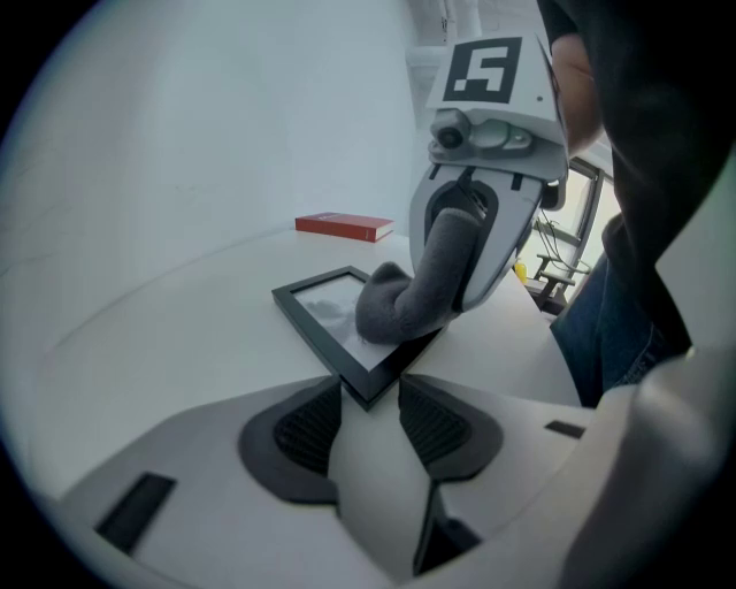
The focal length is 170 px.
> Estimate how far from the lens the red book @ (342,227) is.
0.427 m.
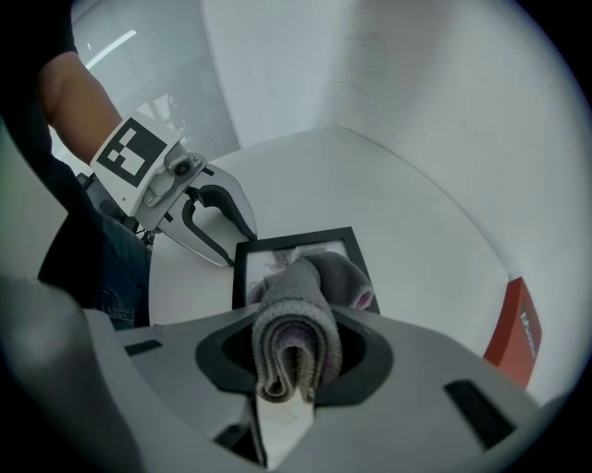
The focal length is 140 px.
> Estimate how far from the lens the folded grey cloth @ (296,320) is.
0.060 m.
